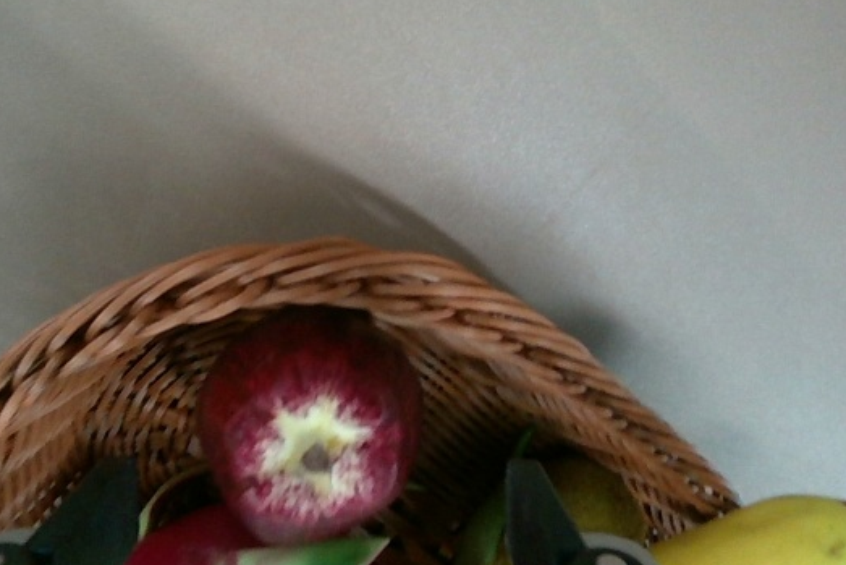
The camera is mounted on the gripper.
Judging by the wrist camera, the tool tip reaches alignment with the banana at (x=811, y=543) by moving down.
Measured from the camera, the apple at (x=311, y=395) is 16.2 cm away.
The planar move that aligns the end effector with the apple at (x=311, y=395) is 0.3 cm left and 2.7 cm up.
The lateral shift required before the jaws line up with the banana at (x=811, y=543) is 15.4 cm right.
